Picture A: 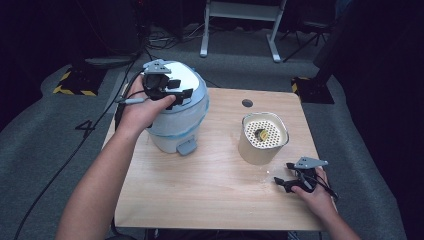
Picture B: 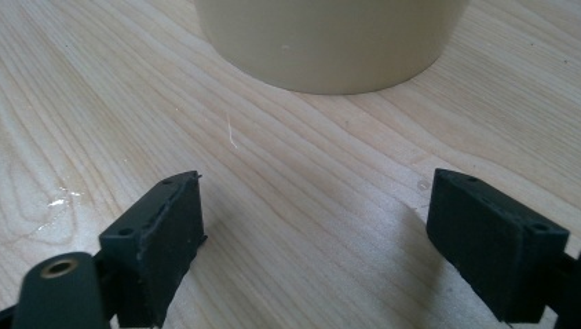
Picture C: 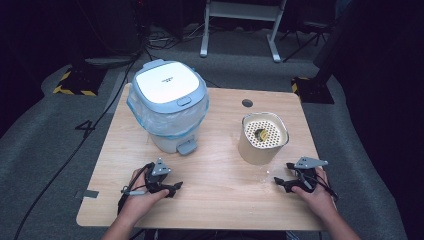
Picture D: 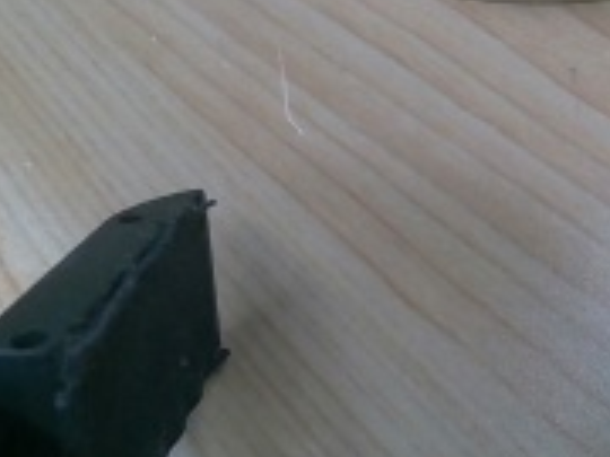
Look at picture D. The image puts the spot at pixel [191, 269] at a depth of 0.086 metres.
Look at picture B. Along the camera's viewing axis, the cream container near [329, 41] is 0.110 metres out.
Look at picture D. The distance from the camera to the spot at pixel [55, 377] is 0.060 metres.
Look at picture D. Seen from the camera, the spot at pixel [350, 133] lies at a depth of 0.118 metres.
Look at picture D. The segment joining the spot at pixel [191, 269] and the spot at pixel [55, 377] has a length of 0.027 metres.
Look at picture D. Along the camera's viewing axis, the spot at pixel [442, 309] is 0.103 metres out.
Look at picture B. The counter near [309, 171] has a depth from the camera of 0.113 metres.
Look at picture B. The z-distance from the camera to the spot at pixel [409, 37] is 0.114 metres.
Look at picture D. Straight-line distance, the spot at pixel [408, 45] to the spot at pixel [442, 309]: 0.048 metres.
